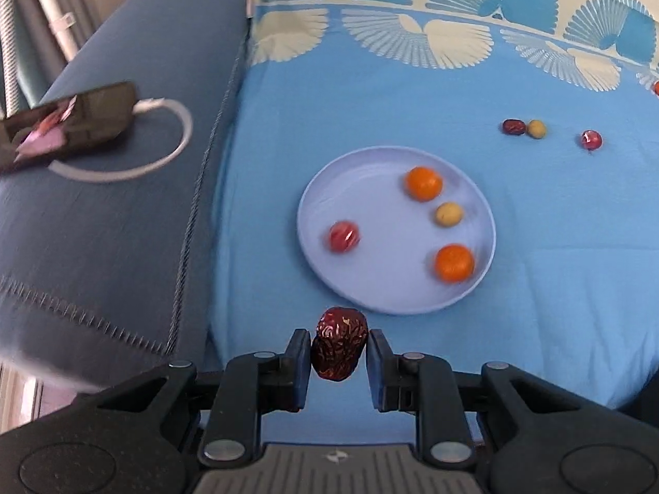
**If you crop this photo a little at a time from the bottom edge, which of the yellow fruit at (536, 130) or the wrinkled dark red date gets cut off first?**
the wrinkled dark red date

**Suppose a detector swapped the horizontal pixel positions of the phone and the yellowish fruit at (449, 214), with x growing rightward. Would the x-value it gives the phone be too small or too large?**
too large

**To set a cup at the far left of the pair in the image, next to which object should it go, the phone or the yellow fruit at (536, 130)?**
the phone

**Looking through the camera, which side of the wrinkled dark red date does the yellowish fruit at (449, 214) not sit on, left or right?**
left

